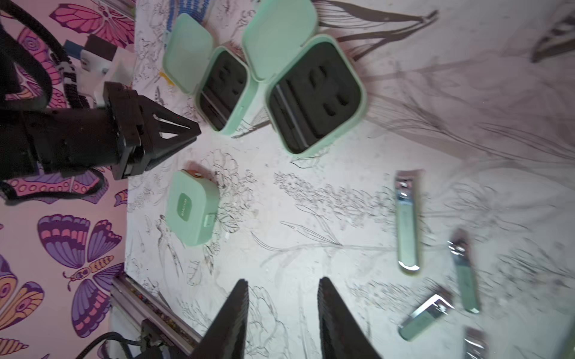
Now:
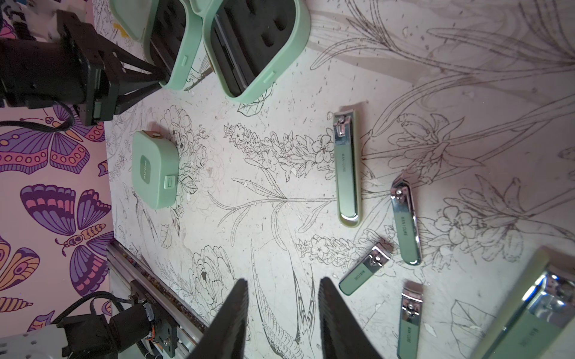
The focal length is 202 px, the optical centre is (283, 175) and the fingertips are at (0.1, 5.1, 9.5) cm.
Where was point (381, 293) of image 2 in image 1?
[442, 339]
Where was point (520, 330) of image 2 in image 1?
out of view
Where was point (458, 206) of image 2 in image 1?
[511, 263]
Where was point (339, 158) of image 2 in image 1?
[401, 215]
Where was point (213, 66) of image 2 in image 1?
[271, 123]
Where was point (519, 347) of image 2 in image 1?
out of view
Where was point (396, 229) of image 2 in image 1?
[457, 280]
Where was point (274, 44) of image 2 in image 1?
[336, 114]
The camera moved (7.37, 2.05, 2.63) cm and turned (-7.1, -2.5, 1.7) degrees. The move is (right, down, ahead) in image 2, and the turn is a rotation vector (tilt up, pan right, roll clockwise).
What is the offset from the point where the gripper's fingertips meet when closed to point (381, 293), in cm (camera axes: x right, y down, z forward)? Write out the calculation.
Same point in image 1: (442, 339)
Lens distortion: small
Corrected for the turn = (442, 339) rotated by (7.1, 2.5, -1.7) degrees = (446, 301)
Disparity in x = 446 - 381 = 65 px
Pixels from centre = 446 - 283 = 163 px
Depth = (focal length * move right - pixels from centre * move ahead) / disparity = (202 * 7.37 - 163 * 2.63) / 65 = (1488.74 - 428.69) / 65 = 1060.05 / 65 = 16.3 cm
Right of the camera: about 8.0 cm
Down from the camera: about 8.9 cm
Offset = (right, down, depth) - fingertips = (8.0, 8.9, 16.3) - (0.1, 5.1, 9.5) = (7.9, 3.8, 6.8) cm
Between the fingers? no
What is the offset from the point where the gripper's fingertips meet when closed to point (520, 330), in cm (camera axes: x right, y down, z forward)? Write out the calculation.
Same point in image 1: out of view, so can't triangulate
Estimated depth: about 10.7 cm
Right of the camera: about 12.6 cm
Down from the camera: about 7.7 cm
Offset = (right, down, depth) - fingertips = (12.6, 7.7, 10.7) - (0.1, 5.1, 9.5) = (12.5, 2.6, 1.2) cm
Between the fingers? no
